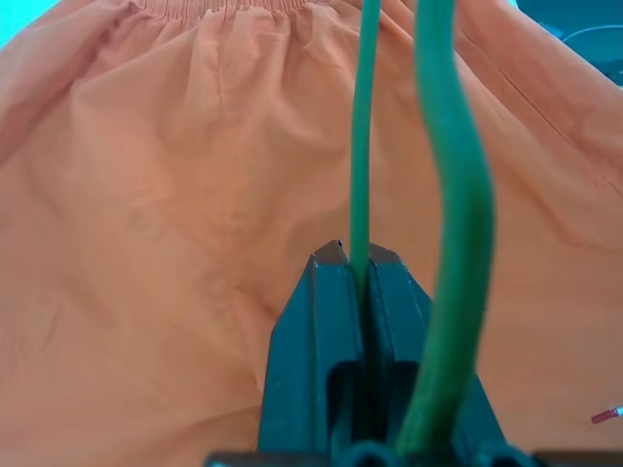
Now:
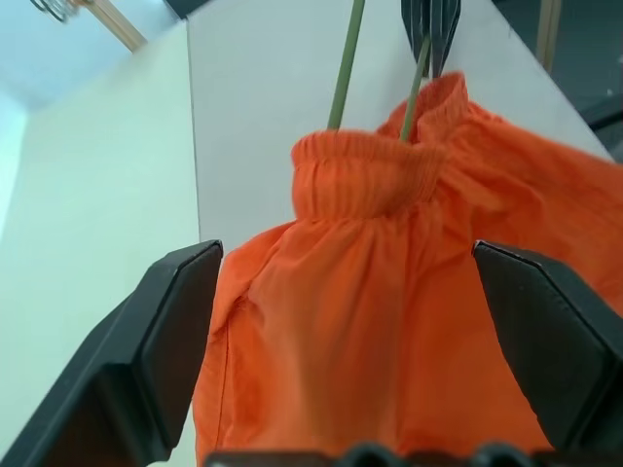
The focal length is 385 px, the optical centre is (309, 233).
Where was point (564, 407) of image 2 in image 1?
on the gripper
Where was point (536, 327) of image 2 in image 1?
on the gripper
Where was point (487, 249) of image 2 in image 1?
on the gripper
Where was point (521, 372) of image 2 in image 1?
on the gripper
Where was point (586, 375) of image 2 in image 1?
on the gripper
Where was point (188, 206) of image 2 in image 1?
out of view
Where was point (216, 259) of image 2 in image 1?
on the gripper
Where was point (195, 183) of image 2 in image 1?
out of view
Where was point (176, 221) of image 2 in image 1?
out of view
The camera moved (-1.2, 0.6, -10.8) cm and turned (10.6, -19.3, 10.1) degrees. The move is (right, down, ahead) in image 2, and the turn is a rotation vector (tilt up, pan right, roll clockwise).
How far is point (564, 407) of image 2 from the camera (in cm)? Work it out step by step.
Same point in image 1: it moves with the camera, so can't triangulate
Estimated depth ~ 7.0 cm
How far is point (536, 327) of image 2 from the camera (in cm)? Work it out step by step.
Same point in image 1: it moves with the camera, so can't triangulate
Estimated depth ~ 7.8 cm
